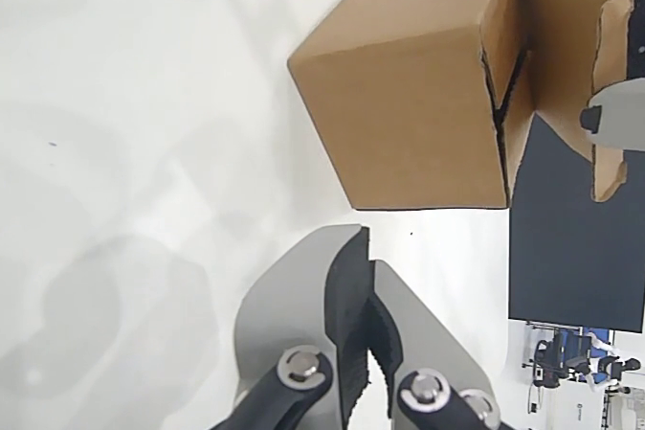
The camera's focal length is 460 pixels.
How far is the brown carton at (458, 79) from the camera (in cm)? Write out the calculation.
Actual size: about 12.7 cm
Opposite edges: (296, 82), (624, 76)
Size in the image = sqrt((624 - 296)^2 + (82 - 76)^2) = 328 px
Distance = focal length * actual size / size in the image = 460 * 12.7 / 328 = 17.8 cm
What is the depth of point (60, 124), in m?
0.114
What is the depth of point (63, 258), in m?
0.116
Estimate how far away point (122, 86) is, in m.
0.129
